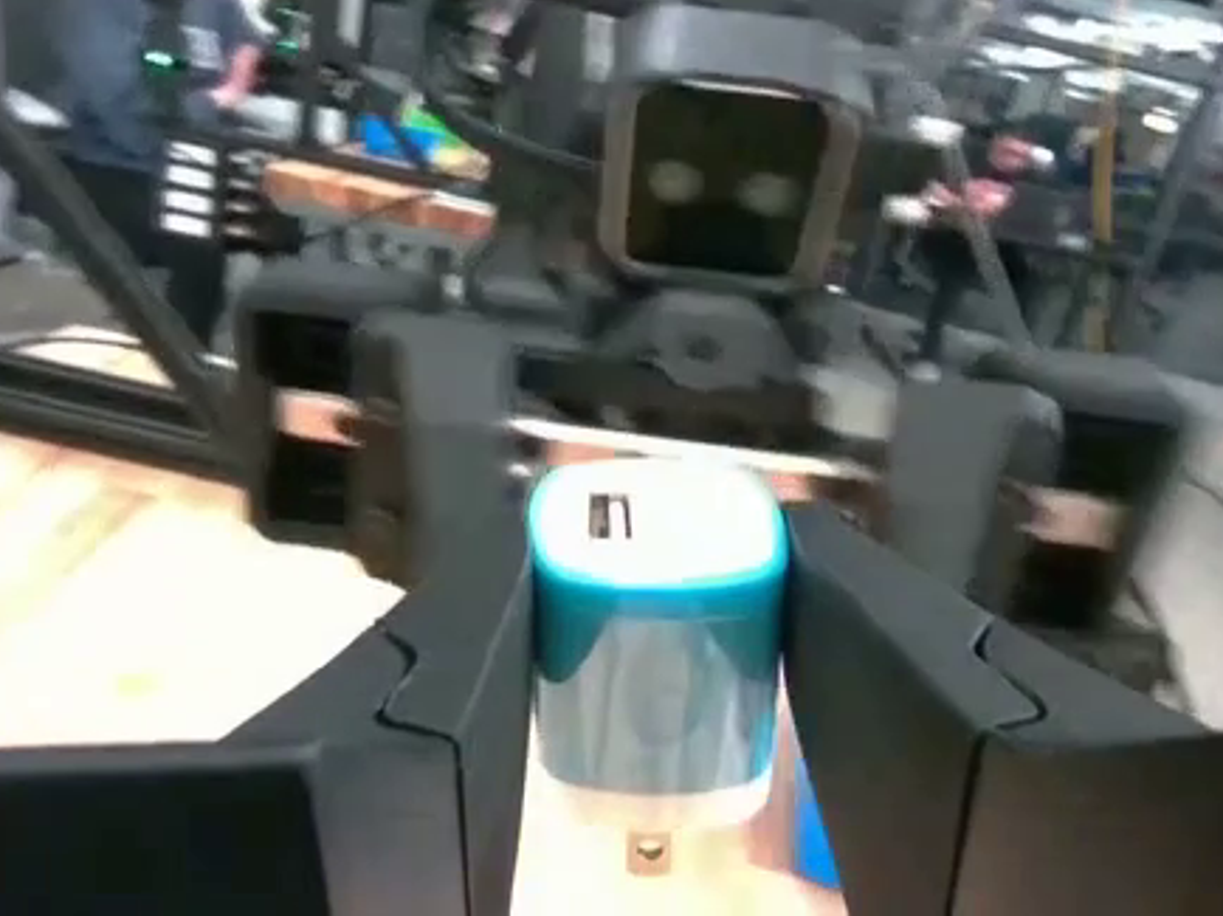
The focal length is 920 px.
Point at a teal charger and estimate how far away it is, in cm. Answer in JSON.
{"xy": [657, 531], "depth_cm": 10.1}
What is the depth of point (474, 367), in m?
0.16
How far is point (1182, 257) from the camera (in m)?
4.38
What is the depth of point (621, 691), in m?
0.10
